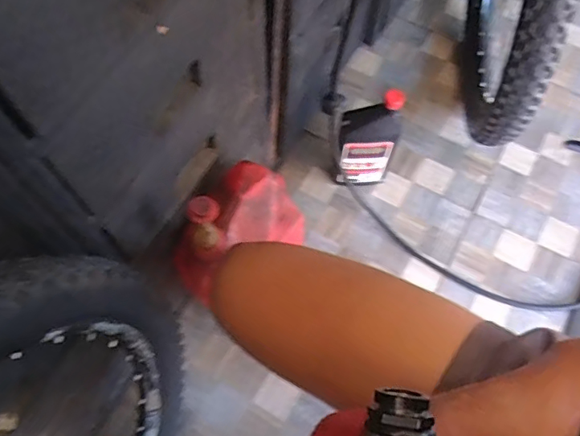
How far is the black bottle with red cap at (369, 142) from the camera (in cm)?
97.0
